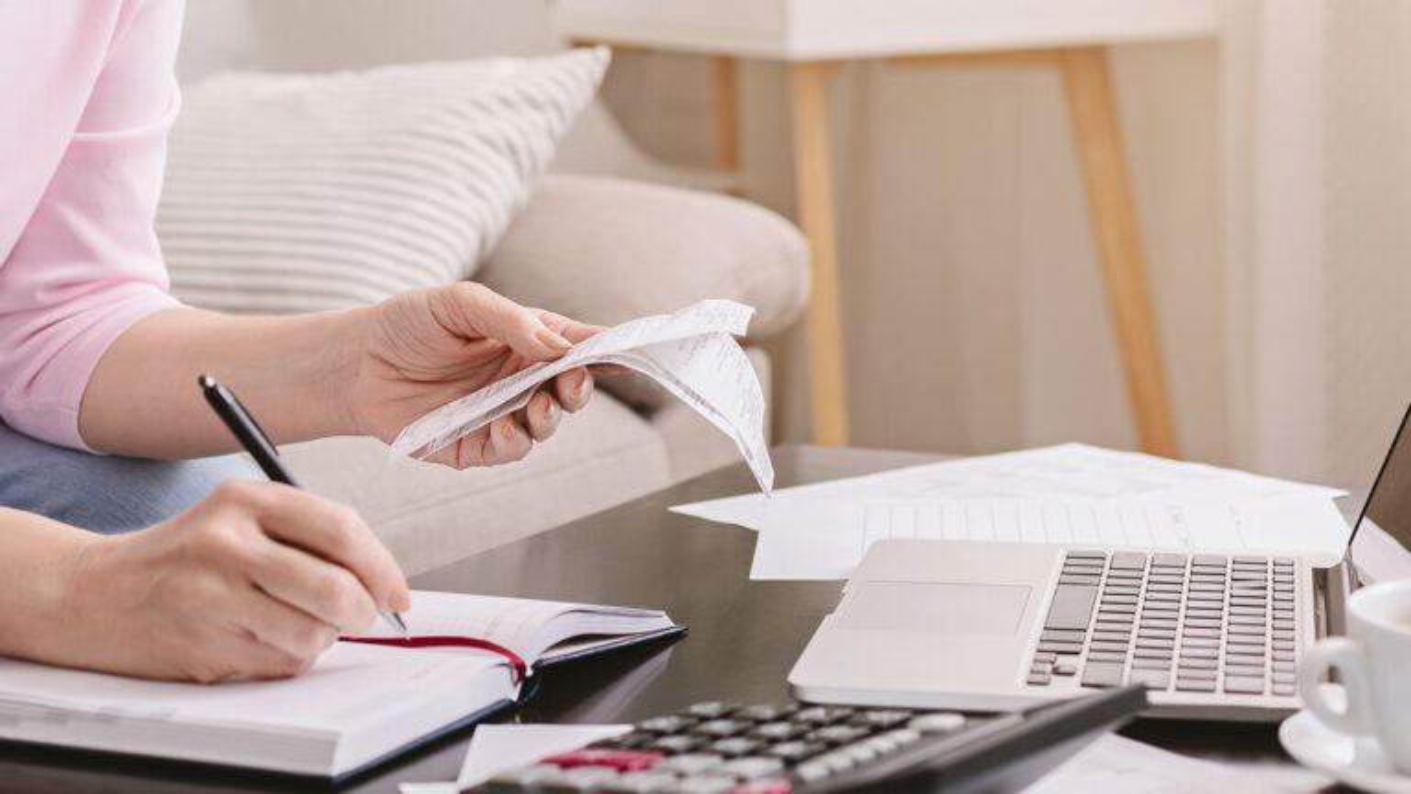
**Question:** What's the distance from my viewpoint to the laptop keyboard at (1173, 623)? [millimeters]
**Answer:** Roughly 1106 mm from the viewpoint.

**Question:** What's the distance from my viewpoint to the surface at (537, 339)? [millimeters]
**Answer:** Roughly 1192 mm from the viewpoint.

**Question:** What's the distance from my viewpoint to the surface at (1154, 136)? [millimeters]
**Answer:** Roughly 2913 mm from the viewpoint.

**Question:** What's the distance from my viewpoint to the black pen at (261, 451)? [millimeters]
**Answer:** Roughly 1048 mm from the viewpoint.

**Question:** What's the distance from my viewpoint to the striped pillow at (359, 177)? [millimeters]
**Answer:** Roughly 2100 mm from the viewpoint.

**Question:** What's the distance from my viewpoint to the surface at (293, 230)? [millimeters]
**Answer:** Roughly 2057 mm from the viewpoint.

